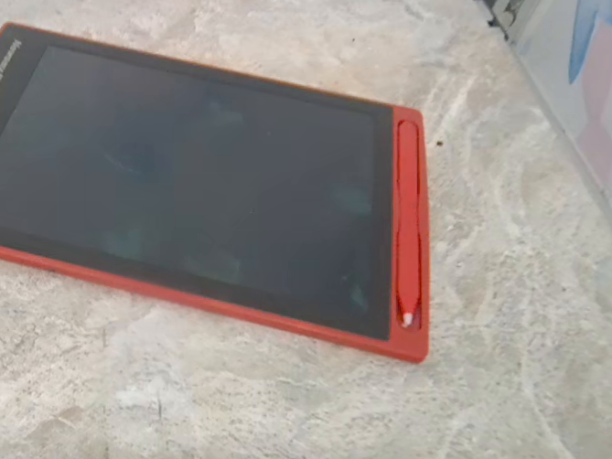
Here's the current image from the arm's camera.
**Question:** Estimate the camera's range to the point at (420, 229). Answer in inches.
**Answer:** 12.1 in or so.

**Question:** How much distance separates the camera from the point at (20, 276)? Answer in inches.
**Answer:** It's about 9.4 in away.

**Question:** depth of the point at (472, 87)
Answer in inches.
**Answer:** About 15.7 in.

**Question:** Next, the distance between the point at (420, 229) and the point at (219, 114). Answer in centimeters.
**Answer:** Around 11.2 cm, point to point.

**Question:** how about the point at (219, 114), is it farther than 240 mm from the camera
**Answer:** Yep.

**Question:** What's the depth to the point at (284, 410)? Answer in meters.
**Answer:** It's about 0.231 m away.

